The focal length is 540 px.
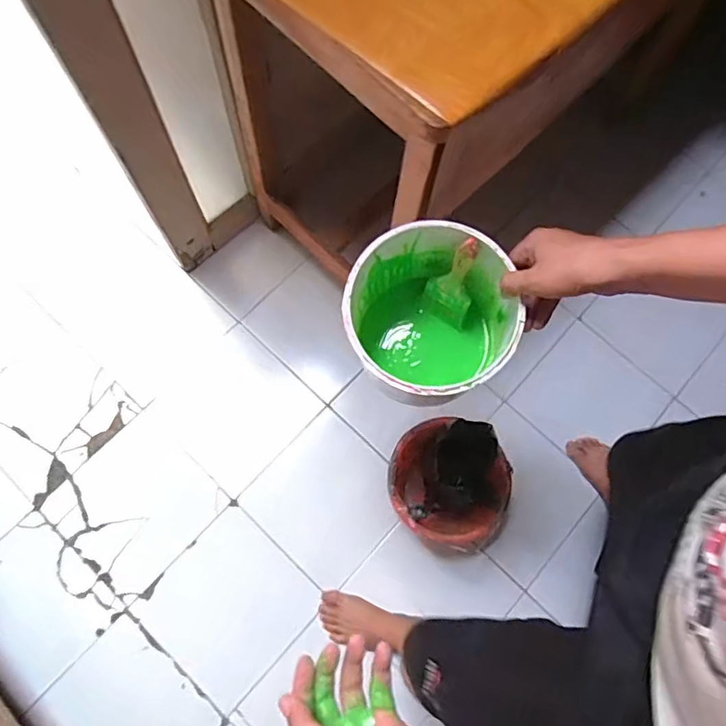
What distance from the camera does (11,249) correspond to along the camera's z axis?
139.1 centimetres

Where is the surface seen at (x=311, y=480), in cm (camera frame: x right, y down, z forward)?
(-11.8, 27.2, 124.7)

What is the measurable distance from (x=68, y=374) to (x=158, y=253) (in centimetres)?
36.9

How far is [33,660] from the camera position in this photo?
110.3cm

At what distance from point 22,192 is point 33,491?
79.6 centimetres

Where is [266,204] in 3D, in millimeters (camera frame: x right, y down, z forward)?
(-230, -377, 1279)

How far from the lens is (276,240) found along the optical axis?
140.5 cm

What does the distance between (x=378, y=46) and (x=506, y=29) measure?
6.47 inches

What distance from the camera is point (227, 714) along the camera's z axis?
3.629 feet

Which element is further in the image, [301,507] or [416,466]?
[301,507]

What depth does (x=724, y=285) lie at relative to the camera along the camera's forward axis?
43.1 cm

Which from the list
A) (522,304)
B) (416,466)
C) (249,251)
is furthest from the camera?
(249,251)

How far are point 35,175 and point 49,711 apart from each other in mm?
1280

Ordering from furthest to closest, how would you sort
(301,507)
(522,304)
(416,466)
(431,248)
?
(301,507)
(416,466)
(431,248)
(522,304)

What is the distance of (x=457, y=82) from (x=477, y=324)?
0.943 feet

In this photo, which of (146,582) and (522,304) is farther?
(146,582)

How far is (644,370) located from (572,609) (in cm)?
61.9

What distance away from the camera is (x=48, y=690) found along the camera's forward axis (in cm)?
108.8

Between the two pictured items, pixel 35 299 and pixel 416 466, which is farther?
pixel 35 299

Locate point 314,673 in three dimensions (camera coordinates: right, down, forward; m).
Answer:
(-0.039, 0.254, 0.440)

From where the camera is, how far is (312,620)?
114.1 cm

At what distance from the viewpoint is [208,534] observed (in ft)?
3.90

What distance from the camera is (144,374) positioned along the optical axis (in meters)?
1.29
